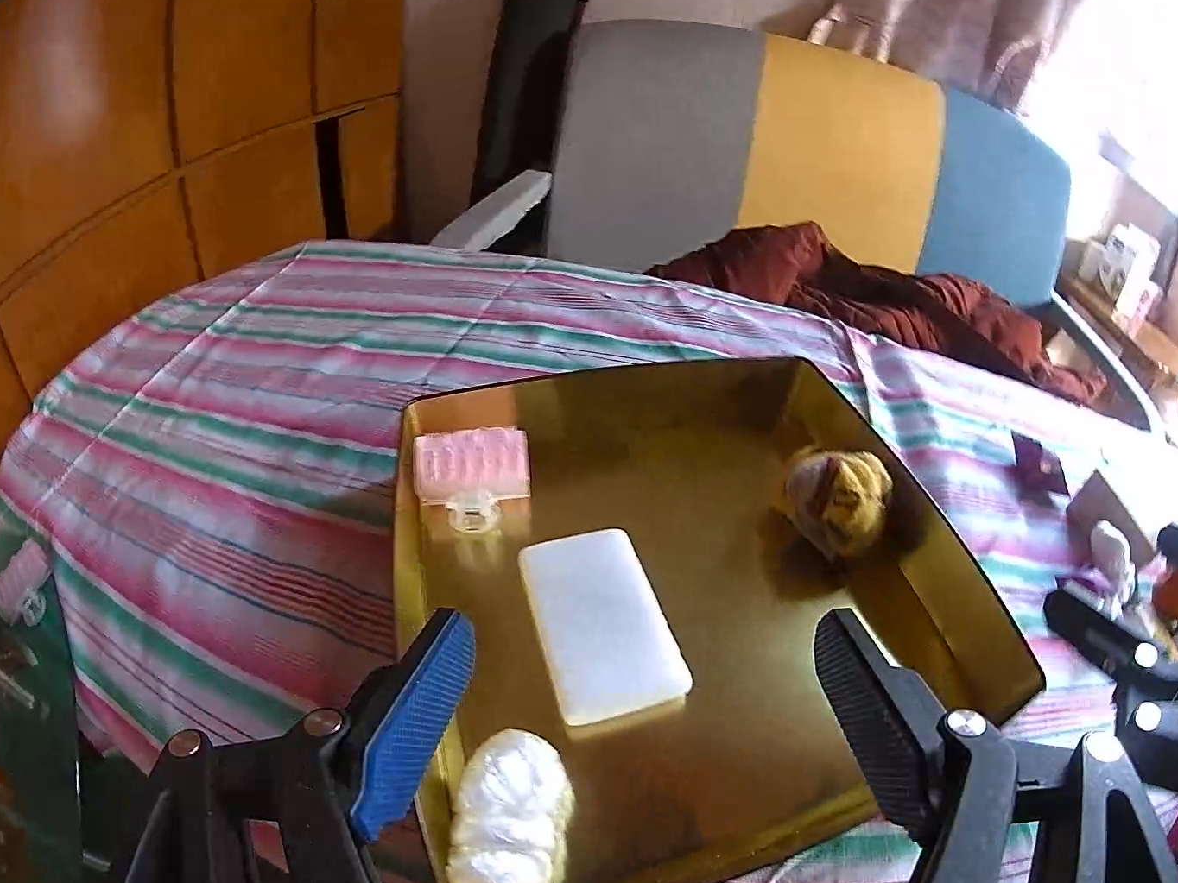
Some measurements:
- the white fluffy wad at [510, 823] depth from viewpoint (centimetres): 15.6
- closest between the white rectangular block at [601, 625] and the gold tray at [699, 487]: white rectangular block
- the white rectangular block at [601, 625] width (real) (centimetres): 5.9
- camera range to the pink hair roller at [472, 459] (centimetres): 29.3
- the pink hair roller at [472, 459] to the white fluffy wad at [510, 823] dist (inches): 7.8
